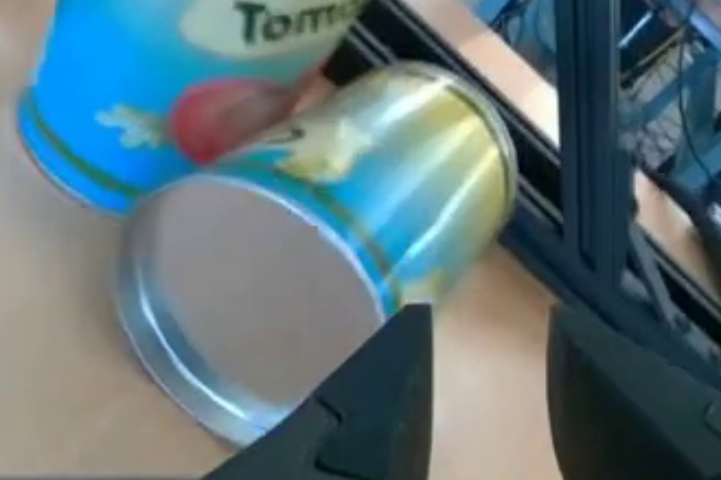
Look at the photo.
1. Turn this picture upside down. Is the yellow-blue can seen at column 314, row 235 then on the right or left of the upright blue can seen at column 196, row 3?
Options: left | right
left
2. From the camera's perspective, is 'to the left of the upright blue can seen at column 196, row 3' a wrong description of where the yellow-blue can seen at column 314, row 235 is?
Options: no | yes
yes
